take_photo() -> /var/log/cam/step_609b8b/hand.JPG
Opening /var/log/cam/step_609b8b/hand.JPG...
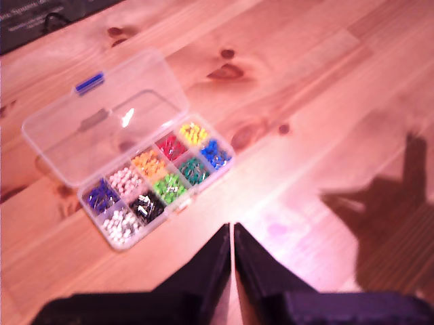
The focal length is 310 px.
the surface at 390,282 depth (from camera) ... 24.2 centimeters
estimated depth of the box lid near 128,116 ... 30.3 centimeters
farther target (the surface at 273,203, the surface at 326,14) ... the surface at 326,14
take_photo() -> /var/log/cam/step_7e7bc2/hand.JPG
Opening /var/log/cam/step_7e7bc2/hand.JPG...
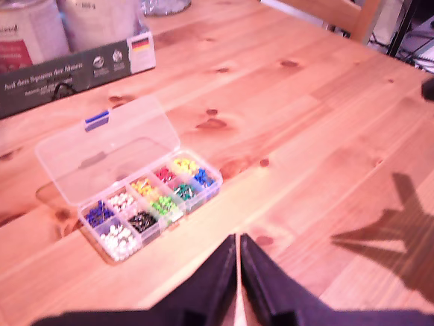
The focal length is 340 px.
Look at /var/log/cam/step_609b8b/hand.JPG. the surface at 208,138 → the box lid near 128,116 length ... 8.6 centimeters
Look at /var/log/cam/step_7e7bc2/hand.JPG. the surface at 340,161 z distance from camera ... 38.2 centimeters
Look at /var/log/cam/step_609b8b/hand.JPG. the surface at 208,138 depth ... 28.2 centimeters
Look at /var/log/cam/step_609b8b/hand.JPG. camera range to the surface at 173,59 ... 33.7 centimeters
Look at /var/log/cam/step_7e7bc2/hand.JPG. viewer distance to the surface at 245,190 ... 34.6 centimeters
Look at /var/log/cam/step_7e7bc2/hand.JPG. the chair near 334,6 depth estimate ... 69.0 centimeters
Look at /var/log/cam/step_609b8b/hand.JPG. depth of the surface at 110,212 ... 25.0 centimeters
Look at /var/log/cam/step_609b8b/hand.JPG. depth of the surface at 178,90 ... 31.9 centimeters
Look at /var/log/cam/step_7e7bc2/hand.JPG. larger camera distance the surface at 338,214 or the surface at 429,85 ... the surface at 338,214
